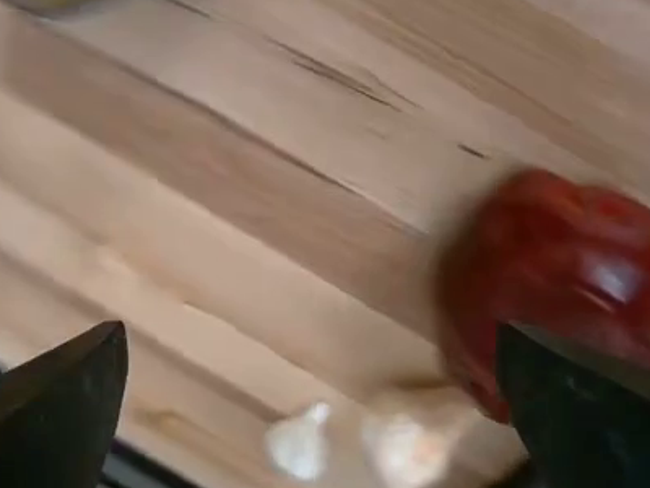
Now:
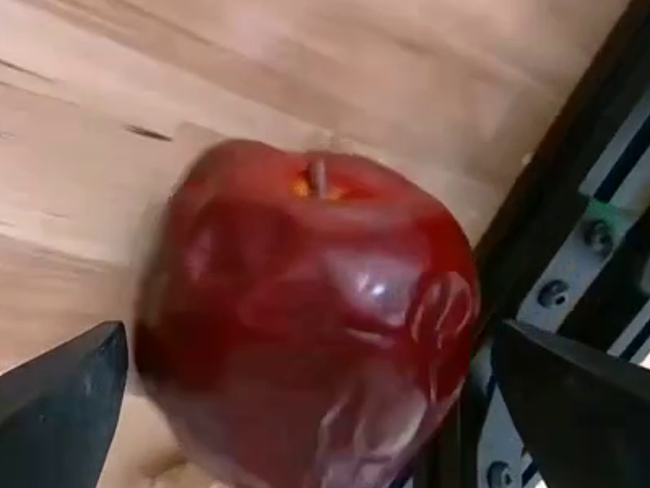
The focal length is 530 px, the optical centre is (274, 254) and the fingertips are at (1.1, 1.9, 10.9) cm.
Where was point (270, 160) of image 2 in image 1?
[561, 186]
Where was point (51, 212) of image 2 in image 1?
[400, 189]
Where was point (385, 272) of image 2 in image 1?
[620, 268]
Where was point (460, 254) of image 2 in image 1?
out of view
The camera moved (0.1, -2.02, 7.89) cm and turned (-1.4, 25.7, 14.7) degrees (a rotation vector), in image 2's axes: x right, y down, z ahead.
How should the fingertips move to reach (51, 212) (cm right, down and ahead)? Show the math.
Match in image 1: (400, 189)
Lens distortion: small
Without the rotation = (400, 189) rotated by (1.4, -25.7, -14.7) degrees = (138, 176)
Shift in x = 138 - 51 = 87 px
Pixels from centre = 138 - 274 = -136 px
Depth = (focal length * move right - pixels from centre * move ahead) / shift = (530 * 0.1 - (-136) * 7.89) / 87 = (53 - (-1073.04)) / 87 = 1126.04 / 87 = 12.9 cm
Right of the camera = (x - centre x) * depth / focal length = (51 - 274) * 12.9 / 530 = -5.4 cm
Down from the camera = (y - centre y) * depth / focal length = (212 - 254) * 12.9 / 530 = -1.0 cm
Offset = (right, down, depth) - fingertips = (-5.4, -1.0, 12.9) - (1.1, 1.9, 10.9) = (-6.5, -2.9, 2.0) cm
Would closing now pinch that exact spot? no
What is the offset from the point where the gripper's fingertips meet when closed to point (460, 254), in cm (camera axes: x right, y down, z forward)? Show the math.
Match in image 1: out of view, so can't triangulate
Depth by eye: about 10.8 cm
Right of the camera = (x - centre x) * depth / focal length = (460 - 274) * 10.8 / 530 = 3.8 cm
Down from the camera = (y - centre y) * depth / focal length = (254 - 254) * 10.8 / 530 = 0.0 cm
Offset = (right, down, depth) - fingertips = (3.8, 0.0, 10.8) - (1.1, 1.9, 10.9) = (2.7, -1.9, -0.1) cm
Would closing now pinch that exact spot? maybe
